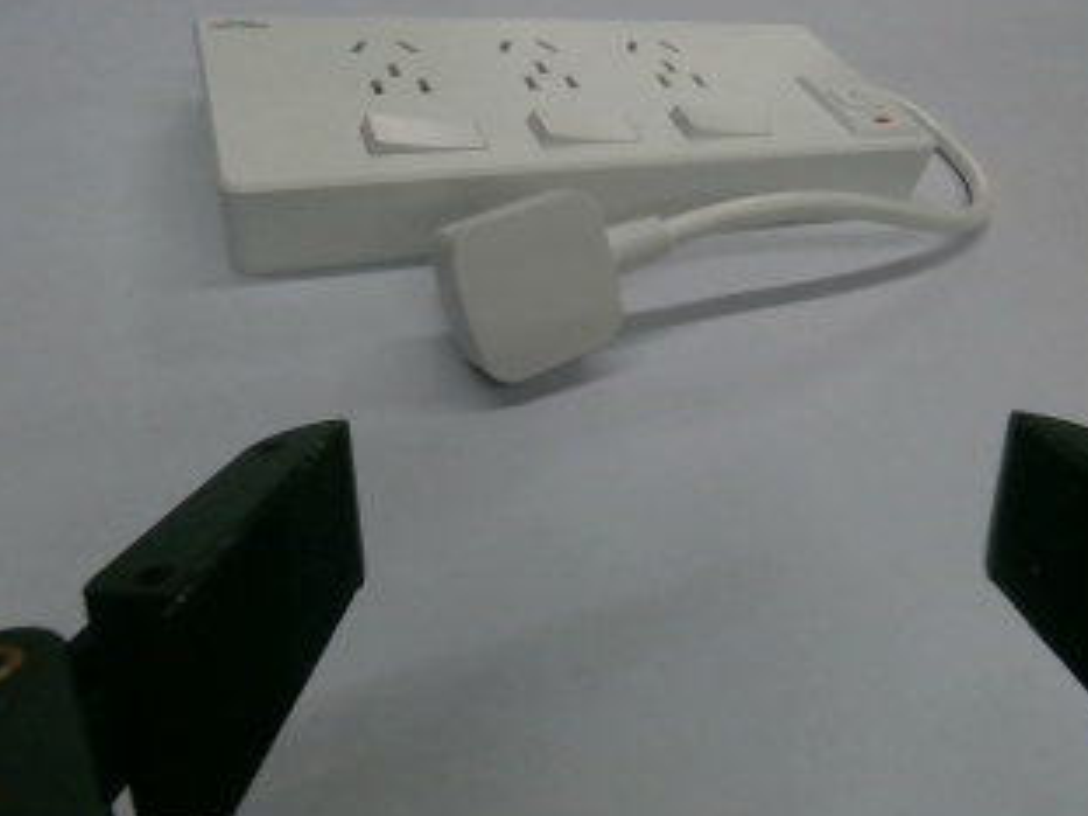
[request] Any idea how wide the plug is? A rough figure will do.
[reply] 4 cm
[request] Which is nearer in depth, the power strip or the plug?
[reply] the plug
